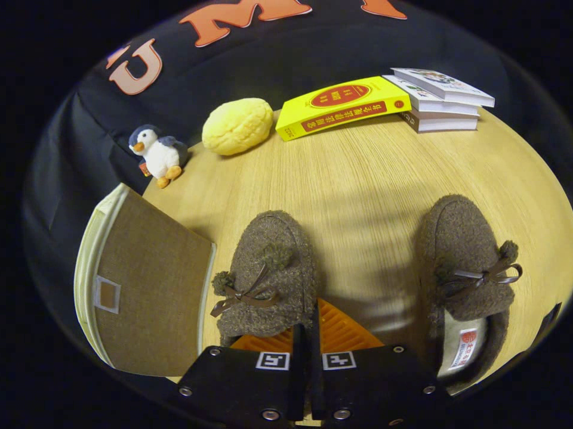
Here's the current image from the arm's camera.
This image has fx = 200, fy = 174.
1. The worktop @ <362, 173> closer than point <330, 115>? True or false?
True
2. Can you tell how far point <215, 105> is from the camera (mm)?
537
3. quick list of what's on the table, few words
Slippers, fabric bin, plush penguin, yellow plush, books
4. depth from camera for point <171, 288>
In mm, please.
188
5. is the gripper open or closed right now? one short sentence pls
The gripper looks closed, with its two sides close together.
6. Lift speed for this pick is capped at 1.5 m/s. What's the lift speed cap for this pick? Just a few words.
1.5 m/s
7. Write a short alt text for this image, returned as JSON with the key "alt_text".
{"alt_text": "Wrist-camera view of a wooden table with brown slippers, a fabric bin, a plush penguin, a yellow plush and some books against a black backdrop"}
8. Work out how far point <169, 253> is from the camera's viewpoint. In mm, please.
199
